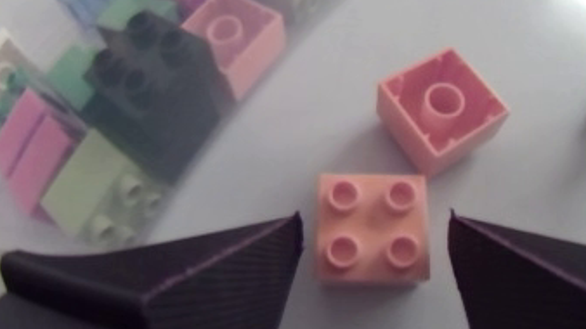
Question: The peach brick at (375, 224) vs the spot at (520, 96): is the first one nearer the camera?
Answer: yes

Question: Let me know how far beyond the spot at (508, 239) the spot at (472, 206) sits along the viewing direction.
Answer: Something like 0.056 metres.

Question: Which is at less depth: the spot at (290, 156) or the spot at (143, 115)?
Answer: The spot at (143, 115), by the look of it.

